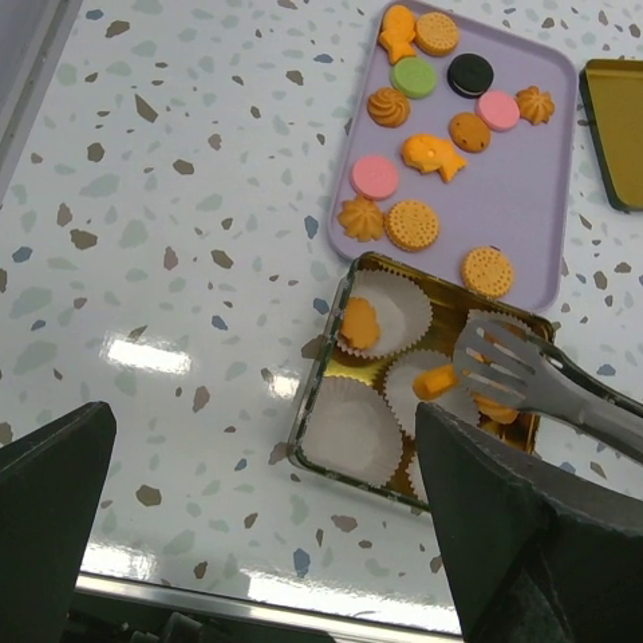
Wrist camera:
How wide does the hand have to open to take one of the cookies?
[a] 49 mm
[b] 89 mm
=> a
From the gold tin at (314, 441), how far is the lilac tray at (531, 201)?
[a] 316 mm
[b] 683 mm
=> a
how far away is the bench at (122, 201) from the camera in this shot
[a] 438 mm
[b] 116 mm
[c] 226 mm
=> a
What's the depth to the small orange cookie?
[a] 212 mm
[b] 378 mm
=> b
